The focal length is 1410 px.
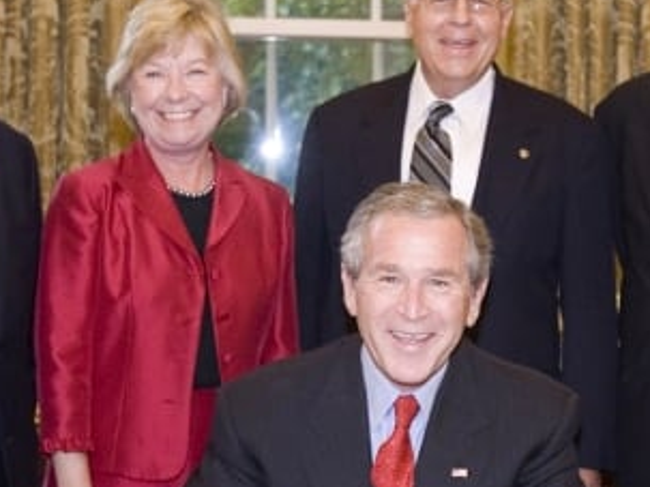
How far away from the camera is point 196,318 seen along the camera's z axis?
2.68 metres

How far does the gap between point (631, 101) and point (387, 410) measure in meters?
1.15

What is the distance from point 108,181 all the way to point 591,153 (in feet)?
3.24

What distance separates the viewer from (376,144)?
2999mm

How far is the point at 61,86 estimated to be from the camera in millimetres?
4413

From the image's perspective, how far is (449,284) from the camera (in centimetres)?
212

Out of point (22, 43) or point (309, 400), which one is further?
point (22, 43)

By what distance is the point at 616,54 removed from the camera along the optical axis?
174 inches

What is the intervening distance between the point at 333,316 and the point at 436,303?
935 millimetres

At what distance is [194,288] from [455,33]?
77 centimetres

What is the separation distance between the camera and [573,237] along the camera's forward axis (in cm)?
293

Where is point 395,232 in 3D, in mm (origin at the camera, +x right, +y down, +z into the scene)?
(107, -16, 2131)

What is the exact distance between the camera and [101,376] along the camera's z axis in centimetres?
268

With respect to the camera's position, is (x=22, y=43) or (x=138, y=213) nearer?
(x=138, y=213)

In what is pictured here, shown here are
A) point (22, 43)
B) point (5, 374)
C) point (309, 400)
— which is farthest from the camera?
point (22, 43)

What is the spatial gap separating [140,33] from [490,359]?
3.17ft

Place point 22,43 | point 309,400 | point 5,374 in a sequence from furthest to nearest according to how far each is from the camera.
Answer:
point 22,43
point 5,374
point 309,400

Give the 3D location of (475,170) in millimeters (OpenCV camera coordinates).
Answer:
(317, -154, 2970)

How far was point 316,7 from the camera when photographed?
474cm

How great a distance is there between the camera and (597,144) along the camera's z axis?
2.95 metres

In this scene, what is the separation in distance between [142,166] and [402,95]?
0.63 m

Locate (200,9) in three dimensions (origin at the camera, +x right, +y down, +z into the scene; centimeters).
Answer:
(-23, -44, 275)

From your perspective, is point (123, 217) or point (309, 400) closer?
point (309, 400)
